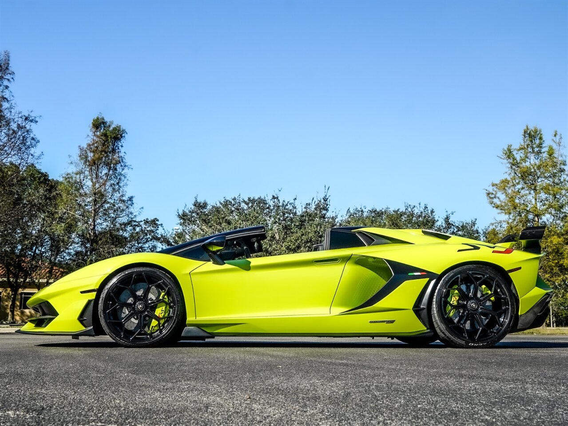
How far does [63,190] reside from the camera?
35.8 m

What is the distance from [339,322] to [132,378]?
102 inches

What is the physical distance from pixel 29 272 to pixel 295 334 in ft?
103

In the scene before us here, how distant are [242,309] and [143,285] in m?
1.01

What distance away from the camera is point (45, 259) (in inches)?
1261

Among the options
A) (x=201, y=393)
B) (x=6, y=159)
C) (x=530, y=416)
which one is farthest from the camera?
(x=6, y=159)

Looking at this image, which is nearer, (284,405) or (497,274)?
(284,405)

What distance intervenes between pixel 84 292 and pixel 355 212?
136 ft

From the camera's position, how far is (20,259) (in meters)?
32.2

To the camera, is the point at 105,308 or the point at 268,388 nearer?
the point at 268,388

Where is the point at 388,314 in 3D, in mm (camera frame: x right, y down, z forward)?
(1000, 972, 5449)

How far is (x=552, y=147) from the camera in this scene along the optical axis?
28.4 meters

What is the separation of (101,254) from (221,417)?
3149cm

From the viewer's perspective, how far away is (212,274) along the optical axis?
5.54 m

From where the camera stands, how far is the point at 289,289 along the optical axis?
5461mm

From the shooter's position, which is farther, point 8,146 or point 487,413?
point 8,146

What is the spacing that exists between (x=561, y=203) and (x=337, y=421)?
2797cm

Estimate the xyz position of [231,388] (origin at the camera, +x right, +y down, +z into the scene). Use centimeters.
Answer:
(-27, 89, 288)

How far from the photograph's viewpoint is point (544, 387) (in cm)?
298

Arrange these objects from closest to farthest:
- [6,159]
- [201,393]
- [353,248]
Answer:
[201,393] → [353,248] → [6,159]

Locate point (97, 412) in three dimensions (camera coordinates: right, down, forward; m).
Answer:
(-0.77, 0.82, 2.34)

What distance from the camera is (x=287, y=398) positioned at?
8.59 feet

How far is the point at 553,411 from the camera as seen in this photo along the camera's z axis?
7.87ft
